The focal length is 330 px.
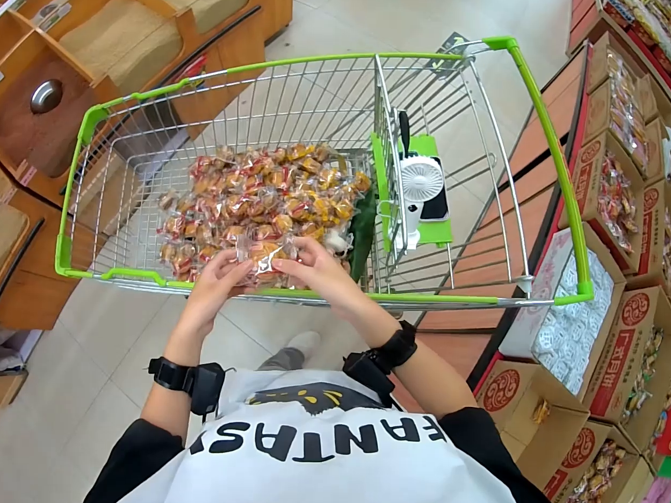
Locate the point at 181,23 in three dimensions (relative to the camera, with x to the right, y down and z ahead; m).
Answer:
(-0.487, -0.769, 0.815)

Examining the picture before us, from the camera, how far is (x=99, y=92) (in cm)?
73.7

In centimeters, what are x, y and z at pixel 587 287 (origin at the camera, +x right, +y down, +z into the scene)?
(44.8, 6.3, 45.3)

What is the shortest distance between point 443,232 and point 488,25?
211.3 centimetres

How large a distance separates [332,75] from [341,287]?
1.34 metres

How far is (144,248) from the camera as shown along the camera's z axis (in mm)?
826

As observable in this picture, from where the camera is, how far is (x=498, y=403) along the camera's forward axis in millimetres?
586

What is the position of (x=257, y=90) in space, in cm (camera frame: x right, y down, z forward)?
(-37.3, -80.8, 147.9)

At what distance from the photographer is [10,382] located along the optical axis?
0.92 meters

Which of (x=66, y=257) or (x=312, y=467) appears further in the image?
(x=66, y=257)

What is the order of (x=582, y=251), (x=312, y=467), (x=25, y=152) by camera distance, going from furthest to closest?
(x=25, y=152), (x=582, y=251), (x=312, y=467)

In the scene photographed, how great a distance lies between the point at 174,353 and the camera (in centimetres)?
35.9

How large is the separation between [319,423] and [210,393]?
0.551 ft

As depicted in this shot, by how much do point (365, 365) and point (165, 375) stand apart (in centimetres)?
25.0

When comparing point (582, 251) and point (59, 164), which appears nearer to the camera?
point (582, 251)

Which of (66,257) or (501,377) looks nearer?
(66,257)

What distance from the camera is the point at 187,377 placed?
35.9 centimetres

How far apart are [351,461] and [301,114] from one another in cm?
161.2

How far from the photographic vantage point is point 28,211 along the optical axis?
741mm

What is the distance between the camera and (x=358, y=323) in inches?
15.59

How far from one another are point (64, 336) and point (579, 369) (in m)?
2.02

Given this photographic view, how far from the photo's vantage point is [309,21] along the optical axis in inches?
63.72

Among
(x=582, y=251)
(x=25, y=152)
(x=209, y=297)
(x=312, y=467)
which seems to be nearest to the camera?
(x=312, y=467)
